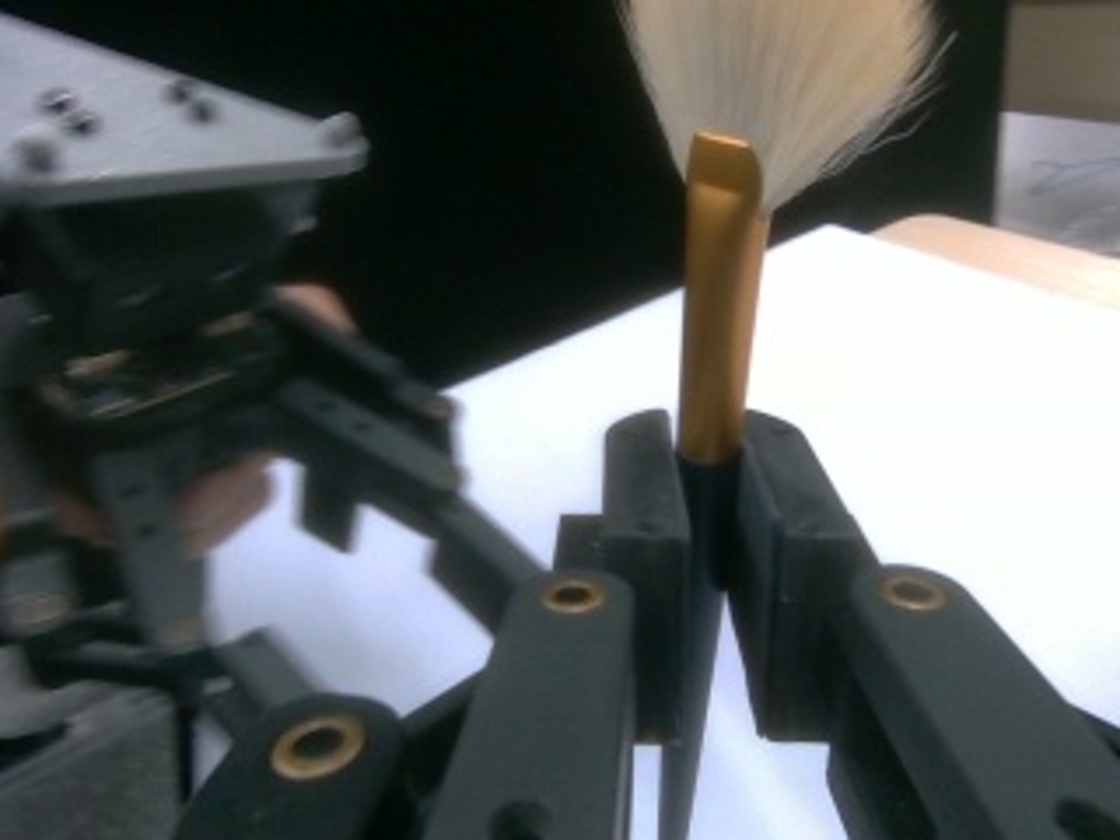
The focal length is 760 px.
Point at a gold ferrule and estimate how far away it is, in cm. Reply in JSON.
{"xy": [726, 218], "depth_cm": 8.0}
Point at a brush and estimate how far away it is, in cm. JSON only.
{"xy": [782, 78], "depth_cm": 7.8}
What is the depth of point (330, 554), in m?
0.385
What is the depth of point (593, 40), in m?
0.976
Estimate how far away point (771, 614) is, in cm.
7.8
